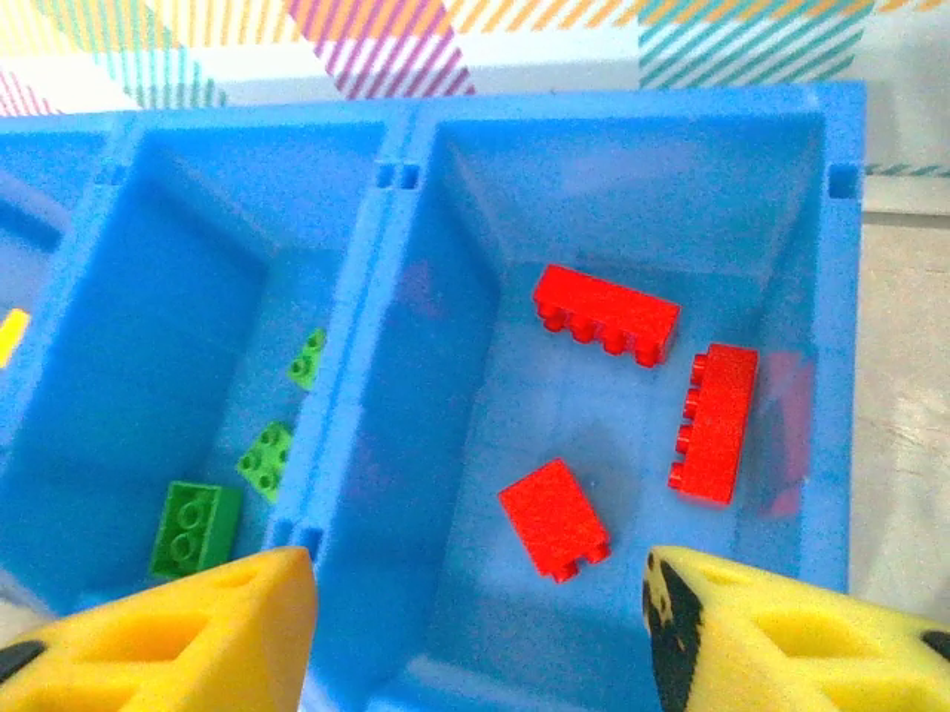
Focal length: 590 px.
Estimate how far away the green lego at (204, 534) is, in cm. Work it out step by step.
Actual size ≈ 3.9 cm
Endpoints: (161, 524), (231, 541)
Apparent size = √((231 - 161)² + (541 - 524)²) = 72 px
Distance from the camera = focal length · actual size / apparent size = 590 · 3.9 / 72 = 32.0 cm
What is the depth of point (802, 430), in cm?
16.4
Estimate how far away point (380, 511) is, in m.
0.212
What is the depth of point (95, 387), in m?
0.266
